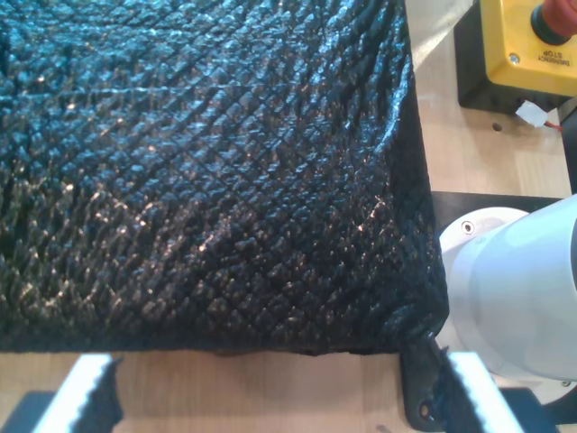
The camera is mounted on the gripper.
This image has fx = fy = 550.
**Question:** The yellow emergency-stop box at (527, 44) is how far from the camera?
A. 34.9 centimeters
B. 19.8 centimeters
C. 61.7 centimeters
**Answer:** A

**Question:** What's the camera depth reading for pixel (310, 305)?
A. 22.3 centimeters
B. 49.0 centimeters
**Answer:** A

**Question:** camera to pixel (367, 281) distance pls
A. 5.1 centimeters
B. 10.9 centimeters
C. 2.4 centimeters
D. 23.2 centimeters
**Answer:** D

